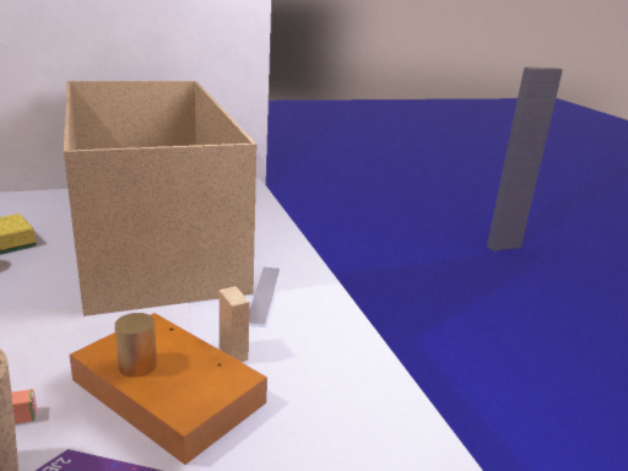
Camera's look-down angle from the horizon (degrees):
25°
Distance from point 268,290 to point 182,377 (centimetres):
23 cm
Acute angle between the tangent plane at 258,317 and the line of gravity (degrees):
89°
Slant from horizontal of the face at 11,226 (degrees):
2°
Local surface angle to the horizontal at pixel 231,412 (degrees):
89°
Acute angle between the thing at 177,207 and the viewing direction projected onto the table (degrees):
22°
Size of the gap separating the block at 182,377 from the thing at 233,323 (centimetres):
2 cm
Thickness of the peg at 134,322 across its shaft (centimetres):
4 cm
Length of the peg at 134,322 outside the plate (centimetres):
5 cm
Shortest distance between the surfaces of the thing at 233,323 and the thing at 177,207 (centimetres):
10 cm
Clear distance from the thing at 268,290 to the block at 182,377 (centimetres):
8 cm
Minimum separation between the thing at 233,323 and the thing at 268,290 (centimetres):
4 cm
